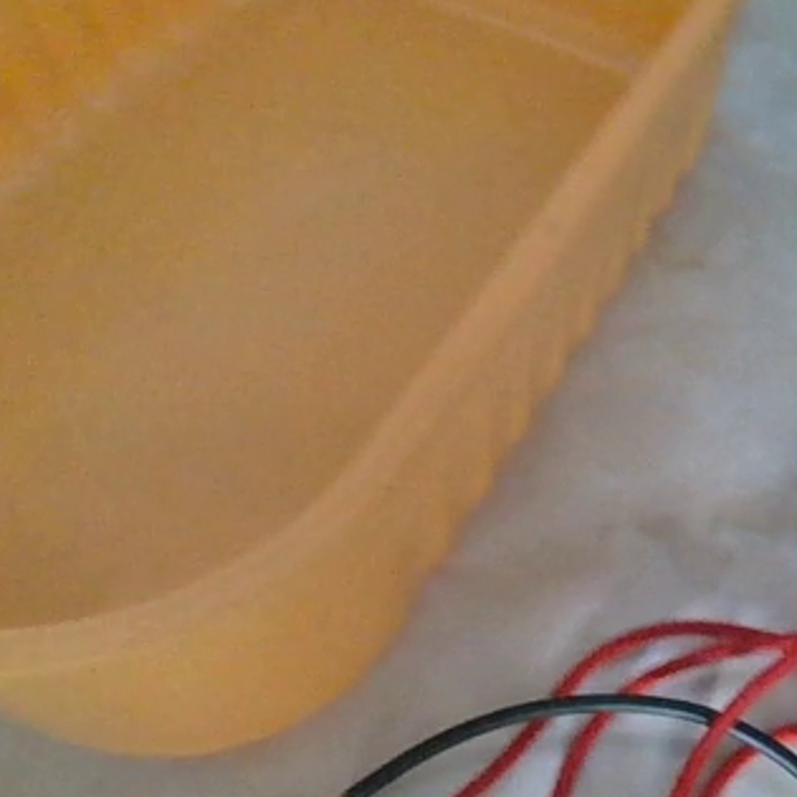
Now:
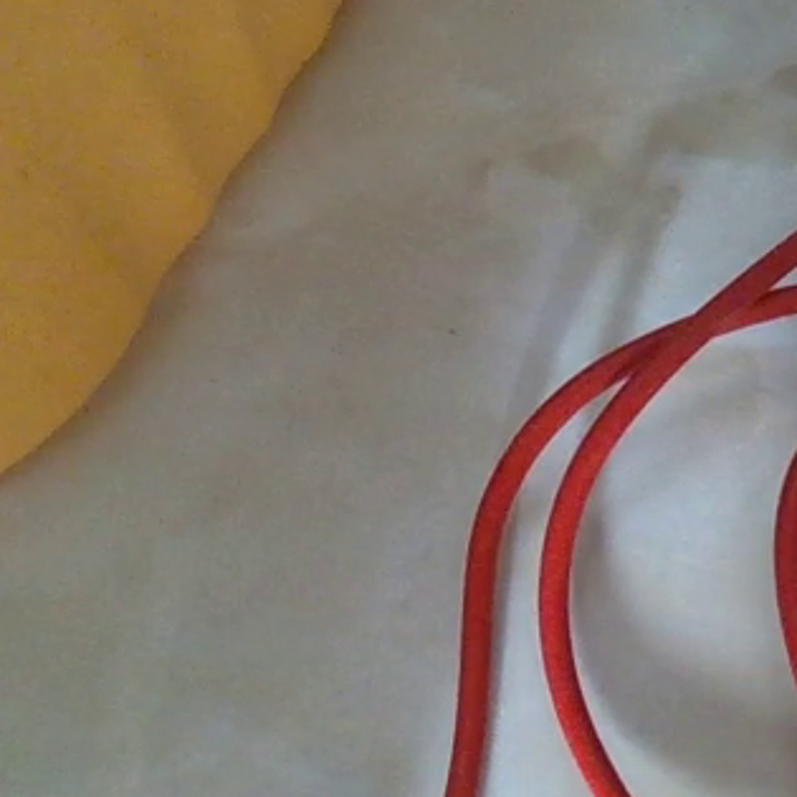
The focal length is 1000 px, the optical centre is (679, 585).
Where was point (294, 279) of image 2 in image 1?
[488, 592]
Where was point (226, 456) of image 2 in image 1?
[441, 705]
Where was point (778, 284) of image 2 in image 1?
[792, 622]
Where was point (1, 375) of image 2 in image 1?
[342, 659]
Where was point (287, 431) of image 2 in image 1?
[480, 692]
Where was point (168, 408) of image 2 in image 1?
[405, 670]
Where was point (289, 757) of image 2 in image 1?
out of view
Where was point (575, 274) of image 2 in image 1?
[665, 604]
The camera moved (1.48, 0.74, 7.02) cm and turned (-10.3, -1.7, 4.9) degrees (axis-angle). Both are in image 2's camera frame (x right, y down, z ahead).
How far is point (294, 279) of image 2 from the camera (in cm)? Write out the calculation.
Same point in image 1: (488, 592)
Lens distortion: small
Without the rotation = (488, 592) rotated by (10.3, 1.7, -4.9) degrees = (510, 426)
Disparity in x = 510 - 294 = 216 px
Pixels from centre = 510 - 679 = -169 px
Depth = (focal length * move right - pixels from centre * move ahead) / disparity = (1000 * 1.48 - (-169) * 7.02) / 216 = (1480 - (-1186.38)) / 216 = 2666.38 / 216 = 12.3 cm
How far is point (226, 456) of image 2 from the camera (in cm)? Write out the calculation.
Same point in image 1: (441, 705)
Lens distortion: small
Without the rotation = (441, 705) rotated by (10.3, 1.7, -4.9) degrees = (477, 543)
Disparity in x = 477 - 226 = 251 px
Pixels from centre = 477 - 679 = -202 px
Depth = (focal length * move right - pixels from centre * move ahead) / disparity = (1000 * 1.48 - (-202) * 7.02) / 251 = (1480 - (-1418.04)) / 251 = 2898.04 / 251 = 11.5 cm
